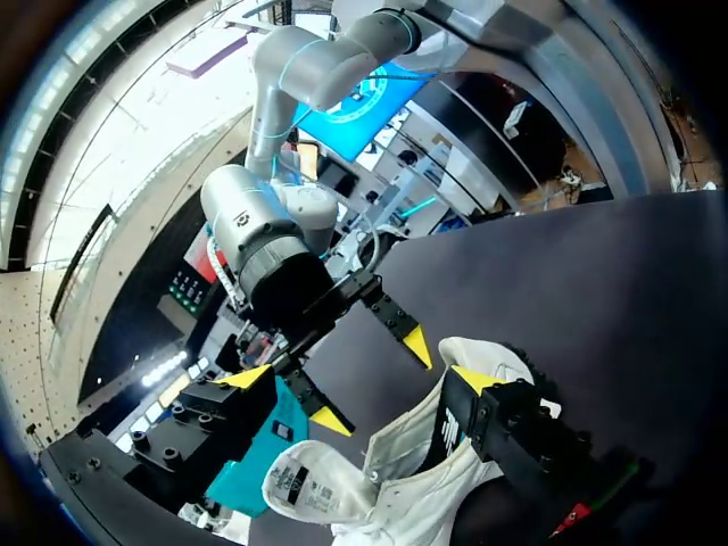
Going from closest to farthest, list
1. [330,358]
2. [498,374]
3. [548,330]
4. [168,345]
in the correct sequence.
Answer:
[498,374] → [548,330] → [330,358] → [168,345]

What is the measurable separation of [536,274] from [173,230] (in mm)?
6289

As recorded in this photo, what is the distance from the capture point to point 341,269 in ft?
6.978

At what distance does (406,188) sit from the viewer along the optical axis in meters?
2.119

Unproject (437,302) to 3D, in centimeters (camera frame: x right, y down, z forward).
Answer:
(14.5, 4.5, 44.5)

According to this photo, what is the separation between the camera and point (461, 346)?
0.144m

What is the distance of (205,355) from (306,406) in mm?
6989

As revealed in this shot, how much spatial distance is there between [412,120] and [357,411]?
331.7 cm

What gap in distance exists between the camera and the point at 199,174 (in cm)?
415.4

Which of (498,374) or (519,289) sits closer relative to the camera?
(498,374)

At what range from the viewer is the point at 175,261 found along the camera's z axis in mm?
4867

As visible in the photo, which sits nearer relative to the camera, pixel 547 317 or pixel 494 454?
pixel 494 454

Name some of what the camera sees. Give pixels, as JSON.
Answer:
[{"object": "shoe", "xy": [386, 484]}]

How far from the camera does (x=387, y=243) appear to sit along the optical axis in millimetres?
1610

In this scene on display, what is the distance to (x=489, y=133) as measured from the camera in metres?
1.433

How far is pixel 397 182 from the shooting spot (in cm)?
224.3

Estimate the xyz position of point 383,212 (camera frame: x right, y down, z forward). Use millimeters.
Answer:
(203, -611, 2142)

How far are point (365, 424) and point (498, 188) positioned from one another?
1969 millimetres
